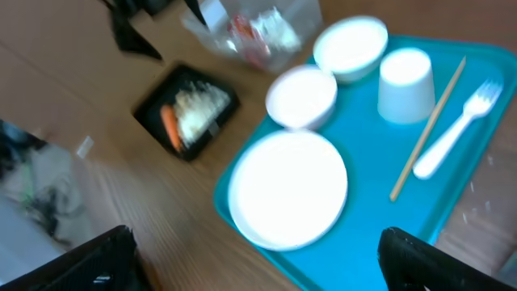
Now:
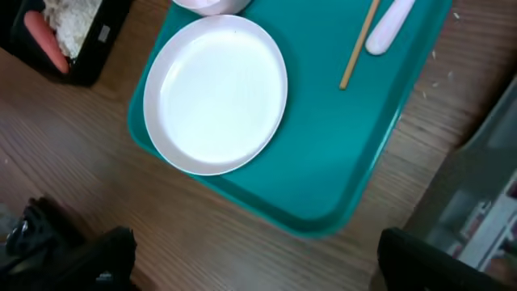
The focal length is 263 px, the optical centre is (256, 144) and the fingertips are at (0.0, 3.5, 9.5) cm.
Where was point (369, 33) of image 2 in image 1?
[416, 160]
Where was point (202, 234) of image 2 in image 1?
out of view
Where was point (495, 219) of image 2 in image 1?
out of view
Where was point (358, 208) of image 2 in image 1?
out of view
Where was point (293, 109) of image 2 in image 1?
[349, 210]
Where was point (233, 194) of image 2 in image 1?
[287, 269]
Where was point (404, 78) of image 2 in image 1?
[444, 201]
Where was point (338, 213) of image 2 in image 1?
out of view
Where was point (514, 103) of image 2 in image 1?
out of view
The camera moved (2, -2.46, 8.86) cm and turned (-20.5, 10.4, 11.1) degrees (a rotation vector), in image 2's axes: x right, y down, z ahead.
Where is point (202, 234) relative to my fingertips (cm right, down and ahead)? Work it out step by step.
In image 1: out of view, so can't triangulate
Depth by eye ≈ 31.3 cm
Right of the camera = (x − centre x) × depth ÷ focal length = (202 − 256) × 31.3 ÷ 263 = -6.4 cm
Down from the camera = (y − centre y) × depth ÷ focal length = (234 − 144) × 31.3 ÷ 263 = 10.7 cm
Offset = (right, down, depth) − fingertips = (-6.4, 10.7, 31.3) − (0.0, 3.5, 9.5) = (-6.4, 7.2, 21.8) cm
Between the fingers? no
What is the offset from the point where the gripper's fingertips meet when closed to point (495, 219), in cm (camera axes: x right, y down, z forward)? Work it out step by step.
In image 1: out of view, so can't triangulate
Depth by eye ≈ 14.1 cm
Right of the camera ≈ 13.0 cm
Down from the camera ≈ 4.1 cm
Offset = (right, down, depth) − fingertips = (13.0, 4.1, 14.1) − (0.0, 3.5, 9.5) = (13.0, 0.6, 4.6) cm
Between the fingers? no
